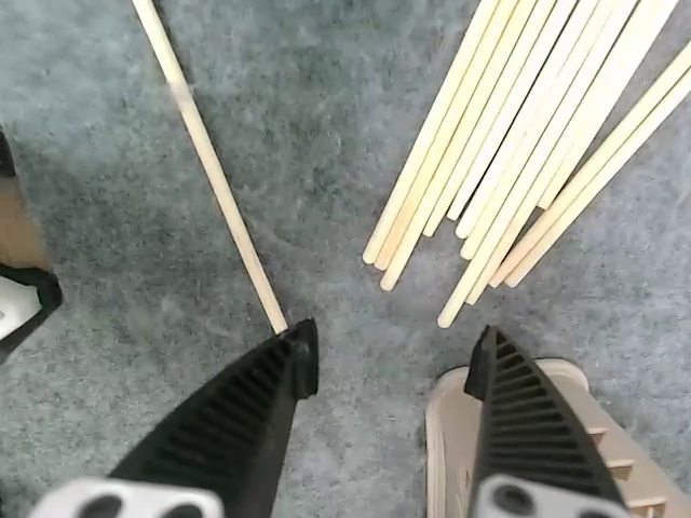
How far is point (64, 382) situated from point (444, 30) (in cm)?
20.1

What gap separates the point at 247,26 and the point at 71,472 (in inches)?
7.83

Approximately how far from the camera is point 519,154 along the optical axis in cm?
18.3

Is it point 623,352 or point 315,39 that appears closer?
point 315,39

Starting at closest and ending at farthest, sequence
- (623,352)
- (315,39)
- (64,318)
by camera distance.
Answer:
(315,39) → (64,318) → (623,352)

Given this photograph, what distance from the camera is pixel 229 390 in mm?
101

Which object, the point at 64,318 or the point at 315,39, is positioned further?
the point at 64,318

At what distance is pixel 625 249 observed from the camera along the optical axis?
0.673ft

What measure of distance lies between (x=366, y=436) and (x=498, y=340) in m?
0.117

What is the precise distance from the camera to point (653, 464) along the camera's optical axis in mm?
156

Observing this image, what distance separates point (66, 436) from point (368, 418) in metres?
0.130

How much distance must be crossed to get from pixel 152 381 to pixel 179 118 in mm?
108

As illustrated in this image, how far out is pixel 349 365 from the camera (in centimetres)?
21.1

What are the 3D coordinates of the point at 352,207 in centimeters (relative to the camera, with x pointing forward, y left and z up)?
(19.0, -0.6, 1.8)

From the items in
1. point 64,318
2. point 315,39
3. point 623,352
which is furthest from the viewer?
point 623,352

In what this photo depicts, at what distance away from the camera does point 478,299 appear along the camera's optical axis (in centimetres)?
20.7

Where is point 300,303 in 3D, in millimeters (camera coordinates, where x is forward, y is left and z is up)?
(200, 15, -21)

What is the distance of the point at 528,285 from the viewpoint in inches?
8.13

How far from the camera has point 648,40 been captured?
0.170 m

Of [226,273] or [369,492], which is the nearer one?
[226,273]

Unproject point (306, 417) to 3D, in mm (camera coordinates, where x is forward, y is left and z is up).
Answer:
(217, 14, -73)

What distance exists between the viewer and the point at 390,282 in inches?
7.76

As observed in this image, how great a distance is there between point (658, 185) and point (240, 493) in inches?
7.73
